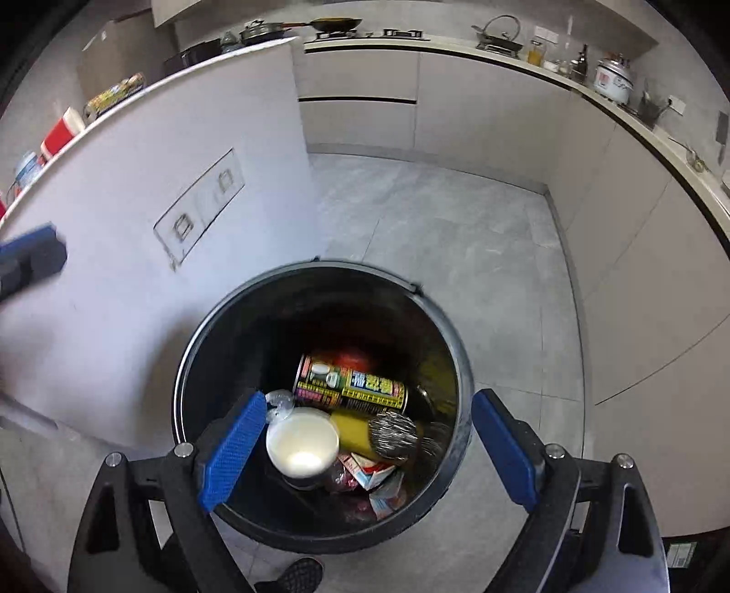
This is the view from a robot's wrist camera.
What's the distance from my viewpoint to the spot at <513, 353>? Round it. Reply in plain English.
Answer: I'd estimate 0.90 metres.
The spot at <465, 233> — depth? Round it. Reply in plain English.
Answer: I'd say 1.21 metres.
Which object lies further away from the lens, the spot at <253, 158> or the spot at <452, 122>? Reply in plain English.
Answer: The spot at <452, 122> sits farther back.
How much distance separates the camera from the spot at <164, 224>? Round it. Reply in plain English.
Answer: Its depth is about 0.27 metres.
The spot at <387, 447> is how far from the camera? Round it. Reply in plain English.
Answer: I'd say 0.26 metres.
